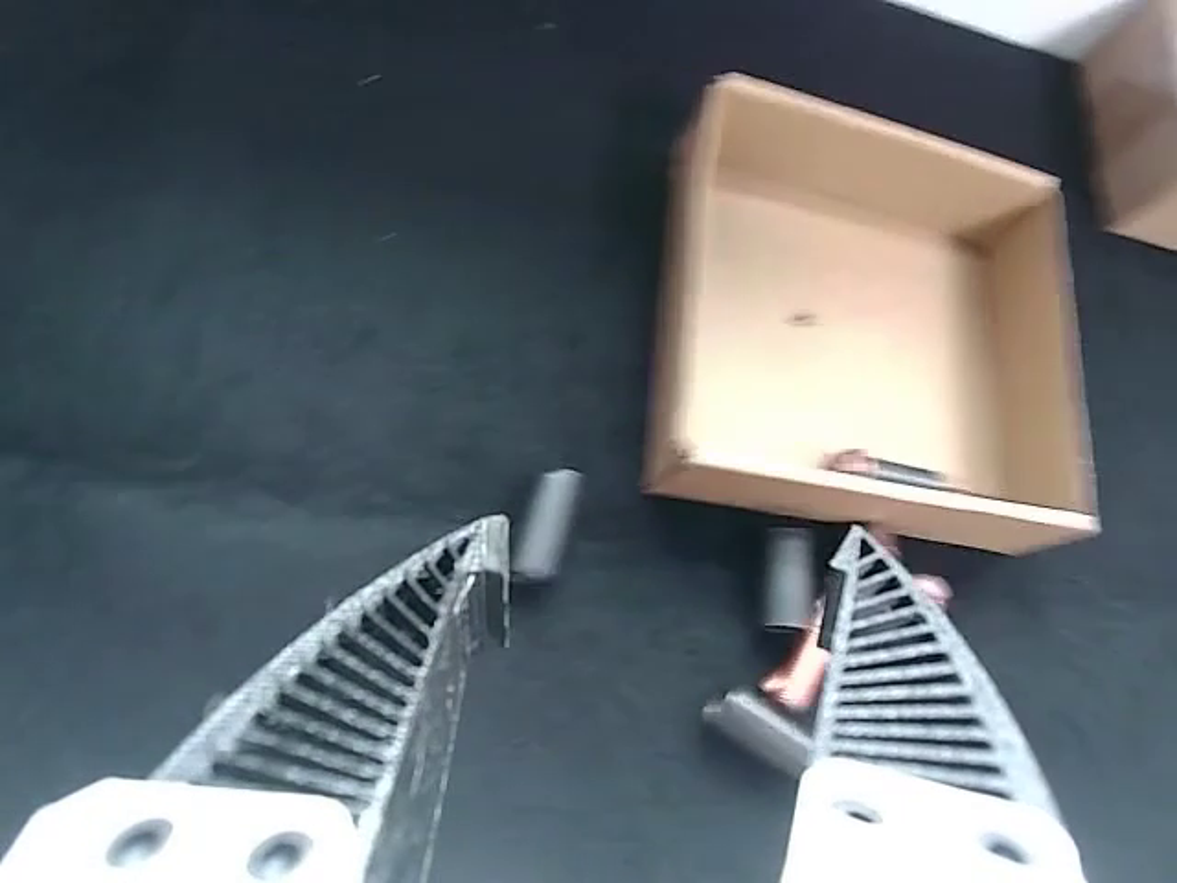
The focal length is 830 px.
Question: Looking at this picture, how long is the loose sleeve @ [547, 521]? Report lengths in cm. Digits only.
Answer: 3.9

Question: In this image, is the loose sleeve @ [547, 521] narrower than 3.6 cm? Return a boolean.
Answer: true

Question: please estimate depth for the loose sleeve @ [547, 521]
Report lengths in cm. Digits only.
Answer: 27.0

